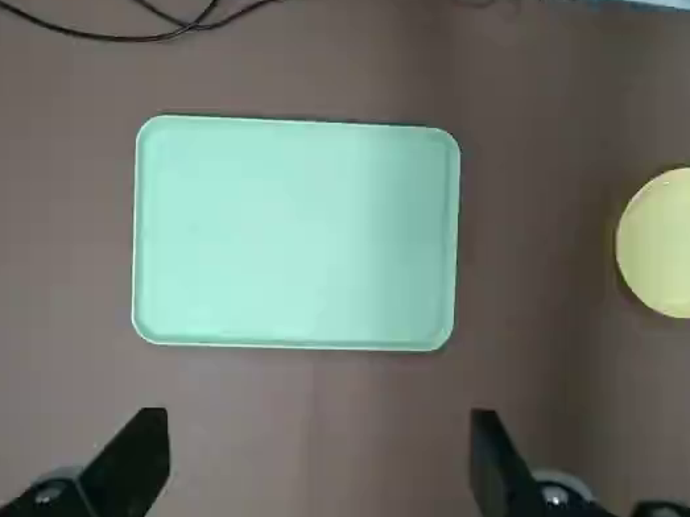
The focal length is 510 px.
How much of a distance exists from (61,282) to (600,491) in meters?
0.71

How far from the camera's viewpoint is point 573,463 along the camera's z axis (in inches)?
25.34

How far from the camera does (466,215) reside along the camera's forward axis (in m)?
0.63

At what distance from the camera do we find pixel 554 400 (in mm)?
640

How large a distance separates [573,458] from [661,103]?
461 mm

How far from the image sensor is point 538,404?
2.096 feet

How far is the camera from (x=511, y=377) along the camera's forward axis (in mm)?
636

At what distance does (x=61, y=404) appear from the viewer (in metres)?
0.61

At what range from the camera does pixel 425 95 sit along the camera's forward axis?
61.9 cm

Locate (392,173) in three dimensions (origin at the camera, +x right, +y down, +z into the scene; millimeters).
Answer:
(58, -104, 620)

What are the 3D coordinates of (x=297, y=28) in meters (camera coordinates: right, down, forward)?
(-0.057, -0.277, 0.609)

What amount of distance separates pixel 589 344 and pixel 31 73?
75.2cm

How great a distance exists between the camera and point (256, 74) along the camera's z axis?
1.997 feet

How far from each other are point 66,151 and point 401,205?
403 millimetres

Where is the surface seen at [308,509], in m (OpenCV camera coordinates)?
(-0.045, 0.309, 0.632)

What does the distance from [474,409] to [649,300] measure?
0.840 feet

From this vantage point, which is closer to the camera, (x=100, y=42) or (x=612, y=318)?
(x=100, y=42)

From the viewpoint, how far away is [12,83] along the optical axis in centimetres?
59.6

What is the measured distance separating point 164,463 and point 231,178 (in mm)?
502
